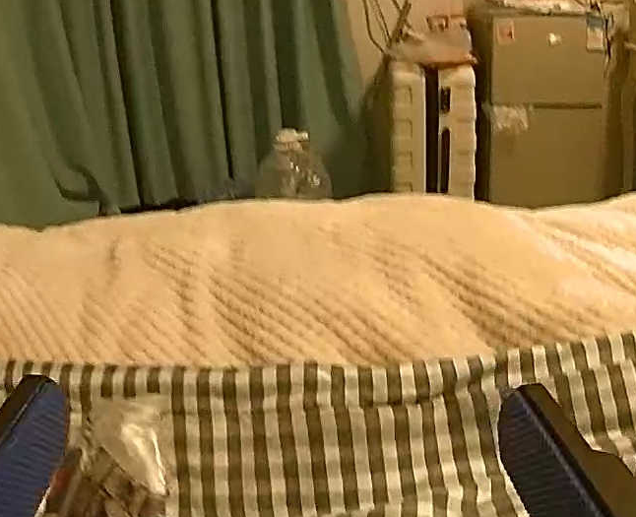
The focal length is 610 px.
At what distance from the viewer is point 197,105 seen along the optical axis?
7.401 feet

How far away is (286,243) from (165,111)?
195.5cm

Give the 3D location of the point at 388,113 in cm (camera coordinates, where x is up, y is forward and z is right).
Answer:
(46.7, 193.1, 23.1)

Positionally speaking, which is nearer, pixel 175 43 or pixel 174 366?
pixel 174 366

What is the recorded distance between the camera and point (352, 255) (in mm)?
493

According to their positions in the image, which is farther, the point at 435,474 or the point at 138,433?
the point at 435,474

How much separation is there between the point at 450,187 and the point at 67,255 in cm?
148.0

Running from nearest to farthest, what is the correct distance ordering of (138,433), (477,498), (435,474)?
(138,433), (477,498), (435,474)

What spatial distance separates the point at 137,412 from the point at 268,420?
119mm

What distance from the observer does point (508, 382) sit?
0.386 meters

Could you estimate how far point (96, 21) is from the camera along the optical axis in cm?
209.0

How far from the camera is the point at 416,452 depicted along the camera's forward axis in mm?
378

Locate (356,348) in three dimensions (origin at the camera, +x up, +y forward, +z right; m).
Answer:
(-0.063, 0.424, 0.027)

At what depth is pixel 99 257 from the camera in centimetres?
56.4

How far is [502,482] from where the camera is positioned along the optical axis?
342 mm

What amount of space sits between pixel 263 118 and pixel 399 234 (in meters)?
1.855

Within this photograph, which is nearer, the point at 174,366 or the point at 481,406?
the point at 481,406

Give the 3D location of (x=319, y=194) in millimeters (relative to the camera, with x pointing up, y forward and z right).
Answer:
(194, 1847, 5)

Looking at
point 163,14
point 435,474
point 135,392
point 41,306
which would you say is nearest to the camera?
point 435,474

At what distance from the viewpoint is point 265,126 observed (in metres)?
2.277

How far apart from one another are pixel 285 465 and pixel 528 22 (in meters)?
1.704

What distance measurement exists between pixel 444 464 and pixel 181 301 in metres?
0.245

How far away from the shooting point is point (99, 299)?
0.497m
